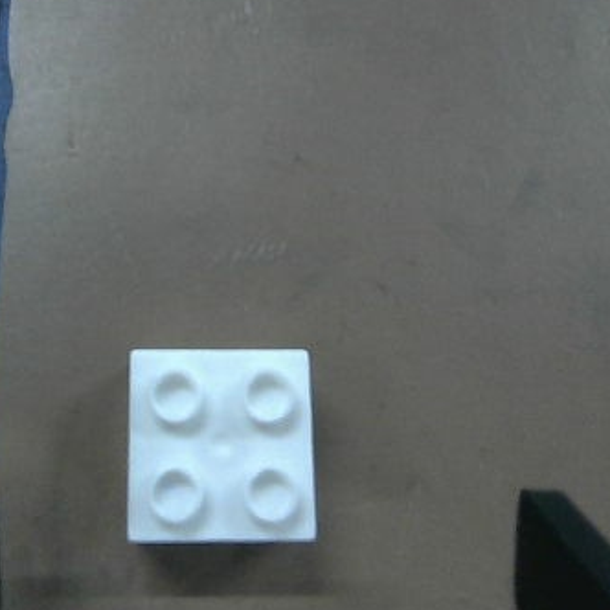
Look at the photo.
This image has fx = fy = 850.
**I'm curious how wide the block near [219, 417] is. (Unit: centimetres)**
3.1 centimetres

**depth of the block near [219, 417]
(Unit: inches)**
5.8 inches

